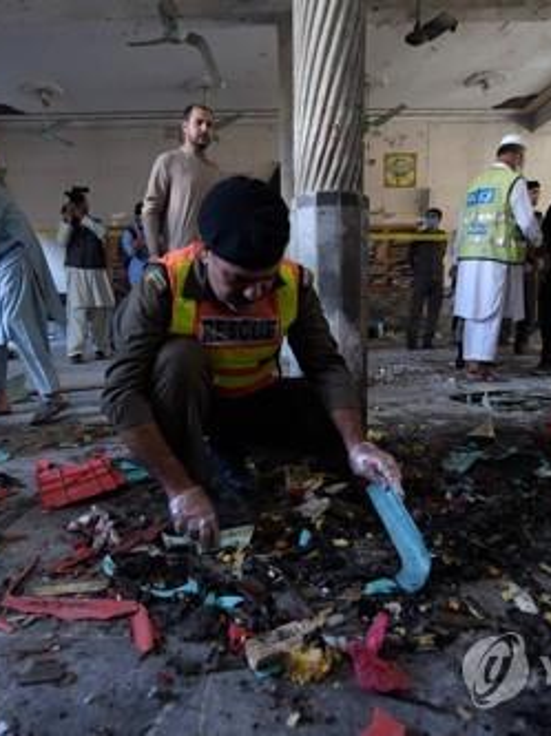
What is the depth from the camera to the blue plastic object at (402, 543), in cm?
151.9
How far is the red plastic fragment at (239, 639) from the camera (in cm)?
130.4
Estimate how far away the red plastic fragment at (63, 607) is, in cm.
144.6
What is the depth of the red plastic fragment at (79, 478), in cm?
224.0
